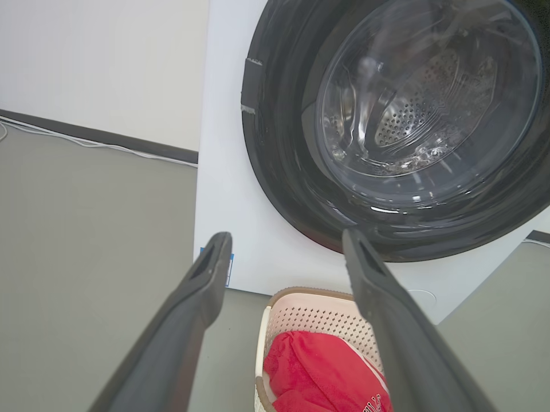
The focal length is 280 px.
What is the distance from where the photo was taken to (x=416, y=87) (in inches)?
16.90

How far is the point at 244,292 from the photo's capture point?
0.65m

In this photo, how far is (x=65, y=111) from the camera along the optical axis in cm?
97.1

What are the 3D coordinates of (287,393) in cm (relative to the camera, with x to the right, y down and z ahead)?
(2.1, 31.3, 45.3)

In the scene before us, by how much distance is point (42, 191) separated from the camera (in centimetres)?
73.9

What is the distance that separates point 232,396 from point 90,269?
15.48 inches

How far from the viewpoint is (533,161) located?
1.354ft

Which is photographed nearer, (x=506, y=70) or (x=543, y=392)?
(x=506, y=70)

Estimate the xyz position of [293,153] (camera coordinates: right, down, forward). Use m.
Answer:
(0.027, -0.081, 0.432)

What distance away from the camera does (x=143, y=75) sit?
88.1 cm

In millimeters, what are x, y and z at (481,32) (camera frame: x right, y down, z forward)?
(278, -235, 364)

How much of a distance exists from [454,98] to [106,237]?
0.76 m

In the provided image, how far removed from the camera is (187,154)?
1.00 metres

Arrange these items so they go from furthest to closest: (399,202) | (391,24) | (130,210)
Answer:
(130,210), (399,202), (391,24)

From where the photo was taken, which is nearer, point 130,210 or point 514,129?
point 514,129

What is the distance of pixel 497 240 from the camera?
50.8 centimetres

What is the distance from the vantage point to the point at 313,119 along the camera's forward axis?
0.42 meters

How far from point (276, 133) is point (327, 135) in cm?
8.7

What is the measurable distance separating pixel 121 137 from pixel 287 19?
87.0 centimetres

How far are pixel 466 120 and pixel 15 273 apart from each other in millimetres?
873

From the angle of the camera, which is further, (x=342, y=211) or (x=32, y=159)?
(x=32, y=159)

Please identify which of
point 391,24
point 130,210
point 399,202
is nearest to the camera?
point 391,24

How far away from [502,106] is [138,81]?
3.061 feet
